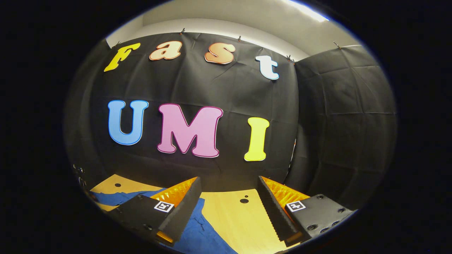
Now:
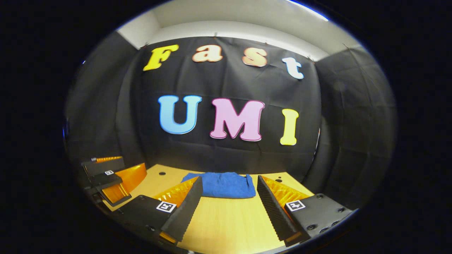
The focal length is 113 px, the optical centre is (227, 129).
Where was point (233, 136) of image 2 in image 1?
[183, 151]
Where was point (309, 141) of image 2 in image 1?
[283, 154]
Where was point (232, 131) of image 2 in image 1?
[182, 145]
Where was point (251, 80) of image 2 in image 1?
[210, 81]
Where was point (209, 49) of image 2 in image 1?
[169, 46]
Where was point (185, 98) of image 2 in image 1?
[131, 104]
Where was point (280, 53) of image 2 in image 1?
[254, 50]
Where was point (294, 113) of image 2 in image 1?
[263, 122]
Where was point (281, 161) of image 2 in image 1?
[247, 178]
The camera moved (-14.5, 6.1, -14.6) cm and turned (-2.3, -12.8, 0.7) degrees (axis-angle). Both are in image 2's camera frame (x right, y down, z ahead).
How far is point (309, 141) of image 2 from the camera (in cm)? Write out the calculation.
Same point in image 1: (283, 154)
Lens distortion: too large to triangulate
Estimated depth: about 78.8 cm
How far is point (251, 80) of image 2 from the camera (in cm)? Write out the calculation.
Same point in image 1: (210, 81)
Lens distortion: too large to triangulate
Estimated depth: about 73.2 cm
